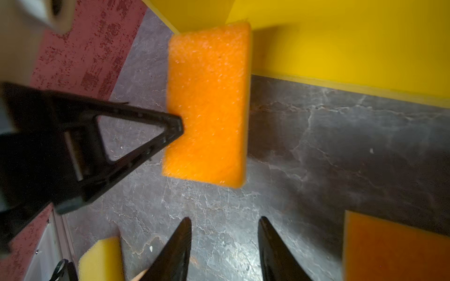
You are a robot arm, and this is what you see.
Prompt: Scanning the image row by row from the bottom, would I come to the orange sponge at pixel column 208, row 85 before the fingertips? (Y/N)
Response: N.

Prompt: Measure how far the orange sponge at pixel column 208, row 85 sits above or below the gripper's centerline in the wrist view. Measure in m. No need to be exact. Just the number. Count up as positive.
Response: 0.07

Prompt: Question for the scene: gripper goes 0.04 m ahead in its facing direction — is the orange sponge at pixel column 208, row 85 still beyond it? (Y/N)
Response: Y.

